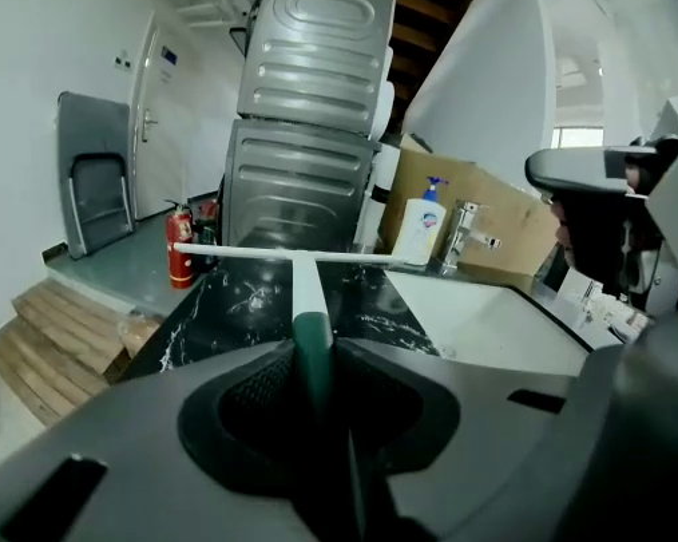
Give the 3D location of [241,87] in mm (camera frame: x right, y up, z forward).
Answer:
(-307, 601, 452)

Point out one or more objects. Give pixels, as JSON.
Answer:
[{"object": "blade", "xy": [281, 254]}, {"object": "green handle", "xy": [313, 353]}]

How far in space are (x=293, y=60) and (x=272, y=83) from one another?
107mm

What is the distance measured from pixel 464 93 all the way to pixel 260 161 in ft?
5.216

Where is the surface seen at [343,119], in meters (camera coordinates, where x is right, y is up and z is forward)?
(0.027, 0.497, 0.561)

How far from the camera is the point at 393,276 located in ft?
1.434

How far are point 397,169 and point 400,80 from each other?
1.481 metres

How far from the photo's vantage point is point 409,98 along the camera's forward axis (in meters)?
1.520

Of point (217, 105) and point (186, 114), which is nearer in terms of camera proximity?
point (186, 114)

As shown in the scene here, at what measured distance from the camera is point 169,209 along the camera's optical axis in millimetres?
1791

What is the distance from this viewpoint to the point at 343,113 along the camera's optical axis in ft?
1.802

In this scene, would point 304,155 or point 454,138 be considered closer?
point 304,155

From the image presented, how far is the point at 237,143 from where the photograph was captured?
1.779 ft

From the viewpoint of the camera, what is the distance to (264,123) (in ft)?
1.727

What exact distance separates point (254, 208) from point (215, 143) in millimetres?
2734

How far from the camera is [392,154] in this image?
1164mm

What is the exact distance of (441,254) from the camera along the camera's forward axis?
1.695ft

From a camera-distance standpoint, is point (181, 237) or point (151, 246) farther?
point (151, 246)
